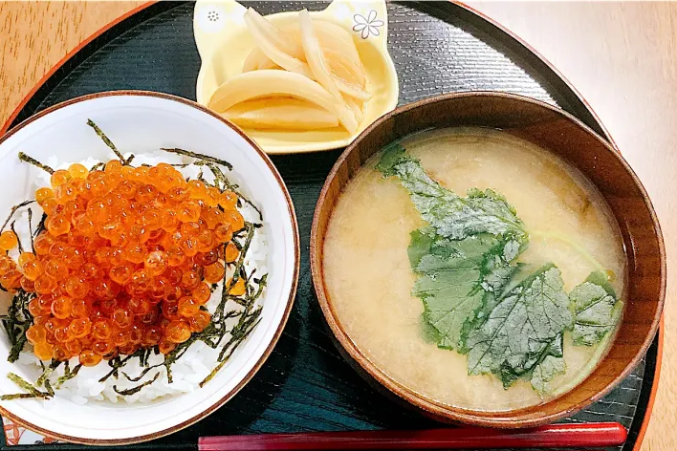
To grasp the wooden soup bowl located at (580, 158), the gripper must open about 117mm.
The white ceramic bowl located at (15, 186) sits 275mm from the camera.
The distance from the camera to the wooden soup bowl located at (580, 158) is 271mm.
